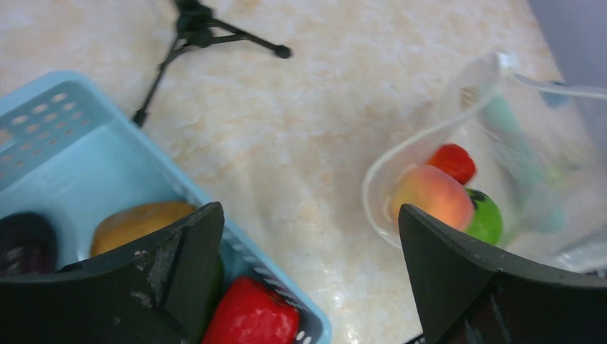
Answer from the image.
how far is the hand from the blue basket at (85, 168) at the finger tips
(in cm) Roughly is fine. 25 centimetres
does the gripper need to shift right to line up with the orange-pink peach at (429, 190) yep
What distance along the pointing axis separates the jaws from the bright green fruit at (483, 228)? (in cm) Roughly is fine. 8 centimetres
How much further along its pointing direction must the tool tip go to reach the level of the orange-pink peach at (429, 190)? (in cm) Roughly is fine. 9 centimetres
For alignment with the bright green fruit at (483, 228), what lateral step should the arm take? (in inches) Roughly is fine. right 7 inches
